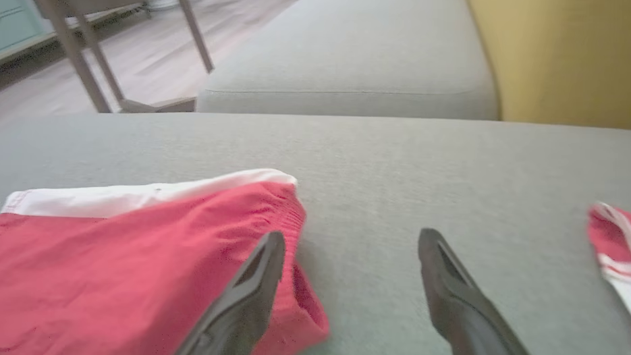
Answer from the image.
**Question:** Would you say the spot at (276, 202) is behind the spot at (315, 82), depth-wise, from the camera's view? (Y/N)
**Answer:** N

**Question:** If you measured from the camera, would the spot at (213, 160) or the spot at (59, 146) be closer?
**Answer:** the spot at (213, 160)

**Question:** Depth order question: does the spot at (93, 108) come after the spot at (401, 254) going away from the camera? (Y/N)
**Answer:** Y

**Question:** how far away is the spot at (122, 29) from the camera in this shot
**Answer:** 110.0 in

